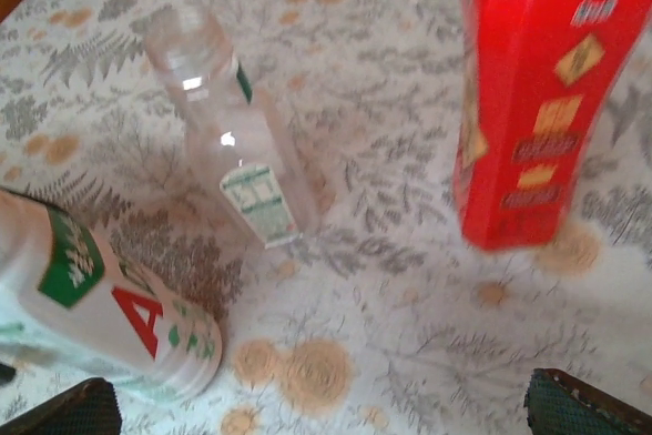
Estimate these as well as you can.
### A curtain is lowered over the photo from its top edge. Which of the red bottle seen at 533,113 or the white bottle seen at 81,291 gets covered first?
the red bottle

### To decrease the gap between the red bottle seen at 533,113 and the white bottle seen at 81,291 by moving only the red bottle seen at 533,113, do I sweep it left or right in the image?
left

### Wedging a spacer between the red bottle seen at 533,113 and the white bottle seen at 81,291, should it be placed just right or left of the red bottle seen at 533,113 in the image?
left

### Scrolling through this picture from its lower end, which of the white bottle seen at 81,291 or the red bottle seen at 533,113 do you come across first?
the white bottle

